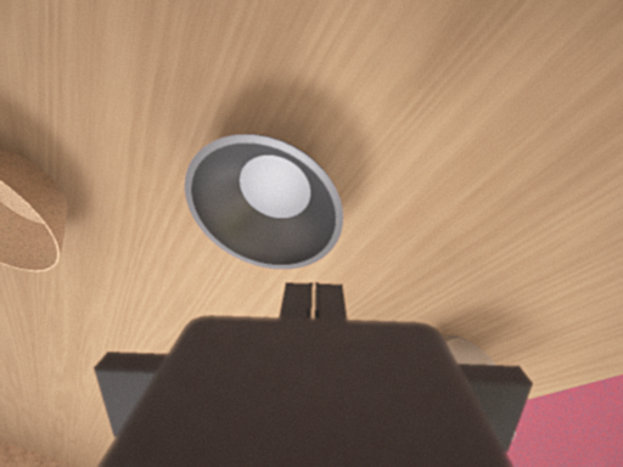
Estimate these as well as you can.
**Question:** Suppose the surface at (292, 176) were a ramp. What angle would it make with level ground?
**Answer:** 0°.

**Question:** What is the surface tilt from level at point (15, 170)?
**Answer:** 58°.

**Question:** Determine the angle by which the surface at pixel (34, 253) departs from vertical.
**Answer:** 31°.

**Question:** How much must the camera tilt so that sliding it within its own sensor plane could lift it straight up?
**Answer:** 48°.

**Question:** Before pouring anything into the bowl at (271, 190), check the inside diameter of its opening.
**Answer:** 8 cm.

